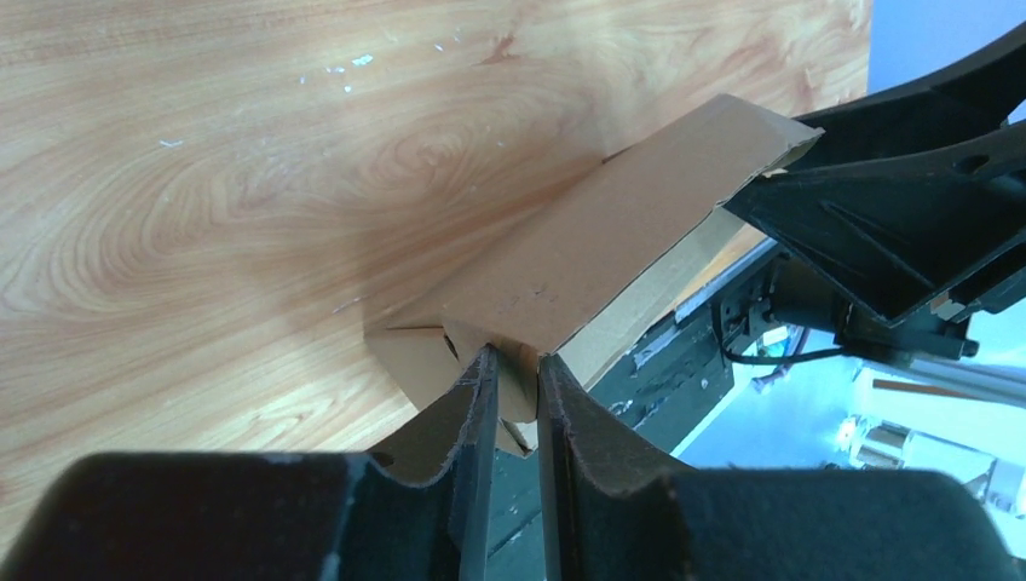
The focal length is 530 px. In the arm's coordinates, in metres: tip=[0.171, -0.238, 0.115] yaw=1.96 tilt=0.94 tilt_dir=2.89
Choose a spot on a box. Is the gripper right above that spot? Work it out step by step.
Box: at (564, 291)
Going straight down, the gripper lands at: (447, 330)
Offset right in the picture ~ 0.016 m
Offset up in the picture ~ 0.017 m
Picture right, in the arm's axes = (cos(yaw), sin(yaw)) = (cos(1.96), sin(1.96)) = (-0.379, 0.925)
Picture up, in the arm's axes = (-sin(yaw), cos(yaw)) = (-0.925, -0.379)
Move = offset right * picture right + offset up * picture up = 0.016 * (-0.379, 0.925) + 0.017 * (-0.925, -0.379) = (-0.022, 0.008) m
Goal = tip + move = (0.171, -0.238) + (-0.022, 0.008) = (0.149, -0.230) m
Length of the move = sqrt((-0.022)**2 + 0.008**2) = 0.023 m
Lined up (within 0.02 m)? 0.023 >= 0.02, so no
